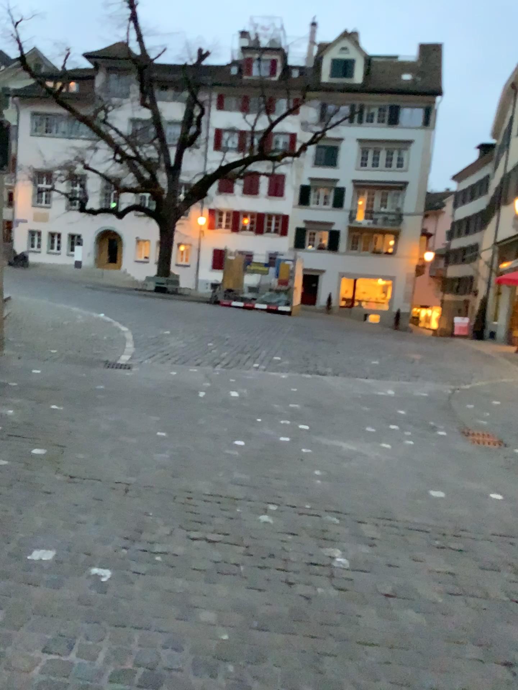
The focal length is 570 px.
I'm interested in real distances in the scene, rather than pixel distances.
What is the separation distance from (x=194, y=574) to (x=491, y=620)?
133cm

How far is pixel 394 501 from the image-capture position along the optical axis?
3865mm

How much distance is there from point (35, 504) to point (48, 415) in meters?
1.80

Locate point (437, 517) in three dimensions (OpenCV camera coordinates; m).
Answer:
(1.16, 1.17, 3.67)

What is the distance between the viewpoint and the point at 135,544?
9.14 feet

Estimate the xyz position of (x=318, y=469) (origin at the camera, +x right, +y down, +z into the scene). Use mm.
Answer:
(466, 1016, 4371)

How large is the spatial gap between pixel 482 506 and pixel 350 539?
1.33m

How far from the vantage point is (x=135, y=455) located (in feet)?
13.5

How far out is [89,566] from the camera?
8.32ft

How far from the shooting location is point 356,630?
2.30m

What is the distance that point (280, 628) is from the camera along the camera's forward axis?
226cm

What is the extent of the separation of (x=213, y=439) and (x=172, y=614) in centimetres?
252

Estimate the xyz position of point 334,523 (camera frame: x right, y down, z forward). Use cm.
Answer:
(46, 111, 338)

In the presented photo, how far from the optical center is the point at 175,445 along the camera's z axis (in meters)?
4.50

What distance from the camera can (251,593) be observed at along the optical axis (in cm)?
248

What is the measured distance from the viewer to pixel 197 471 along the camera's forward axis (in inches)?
156
